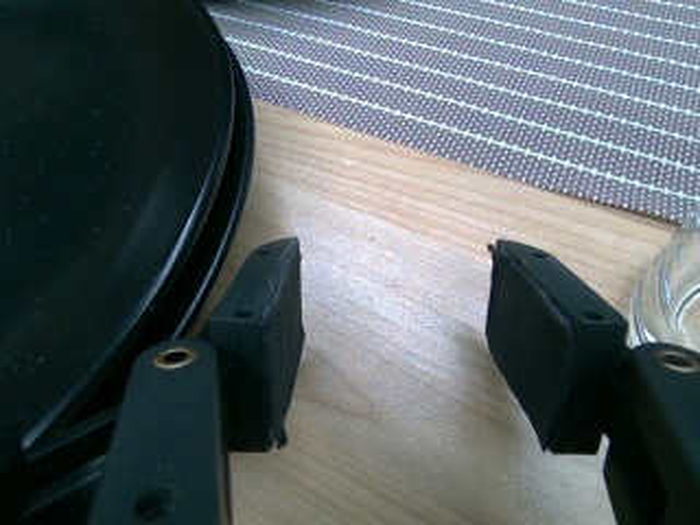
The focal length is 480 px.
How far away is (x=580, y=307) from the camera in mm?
70

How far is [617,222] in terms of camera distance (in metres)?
0.129

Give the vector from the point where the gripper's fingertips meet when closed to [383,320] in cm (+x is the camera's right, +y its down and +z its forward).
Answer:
(-0.2, 0.8, 0.5)

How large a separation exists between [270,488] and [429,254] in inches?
2.68

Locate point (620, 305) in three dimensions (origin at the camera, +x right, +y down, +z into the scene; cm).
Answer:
(6.7, 1.1, 11.6)

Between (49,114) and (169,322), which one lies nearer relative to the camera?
(169,322)

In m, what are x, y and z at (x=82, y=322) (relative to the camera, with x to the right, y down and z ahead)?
(-0.048, 0.011, 0.086)

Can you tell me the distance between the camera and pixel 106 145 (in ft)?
0.414

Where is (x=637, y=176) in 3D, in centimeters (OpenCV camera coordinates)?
(8.4, -2.5, 13.7)

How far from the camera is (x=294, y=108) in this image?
0.160 metres

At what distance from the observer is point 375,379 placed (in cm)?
11.0

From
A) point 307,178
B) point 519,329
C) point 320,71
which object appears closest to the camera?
point 519,329

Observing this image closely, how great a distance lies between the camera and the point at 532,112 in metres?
0.153

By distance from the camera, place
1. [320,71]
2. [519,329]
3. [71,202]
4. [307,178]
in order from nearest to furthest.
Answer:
[519,329] → [71,202] → [307,178] → [320,71]

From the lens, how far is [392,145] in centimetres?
14.9

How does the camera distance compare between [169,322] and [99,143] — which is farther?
[99,143]

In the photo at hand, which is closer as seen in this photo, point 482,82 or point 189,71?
point 189,71

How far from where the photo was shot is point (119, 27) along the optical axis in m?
0.146

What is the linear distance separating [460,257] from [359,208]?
0.032 meters

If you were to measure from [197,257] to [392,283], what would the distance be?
0.050 meters

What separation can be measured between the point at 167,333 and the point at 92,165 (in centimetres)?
6.3

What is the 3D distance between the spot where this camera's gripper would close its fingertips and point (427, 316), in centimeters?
1.2

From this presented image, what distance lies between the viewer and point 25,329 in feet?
0.322

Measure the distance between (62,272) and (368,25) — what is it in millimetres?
142

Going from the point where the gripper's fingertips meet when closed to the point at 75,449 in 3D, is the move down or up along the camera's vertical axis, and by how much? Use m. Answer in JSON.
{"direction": "down", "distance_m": 0.017}

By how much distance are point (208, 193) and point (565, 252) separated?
9.1 centimetres

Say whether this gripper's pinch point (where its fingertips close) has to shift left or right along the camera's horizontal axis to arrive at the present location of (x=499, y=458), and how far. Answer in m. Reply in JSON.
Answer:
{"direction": "right", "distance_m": 0.021}
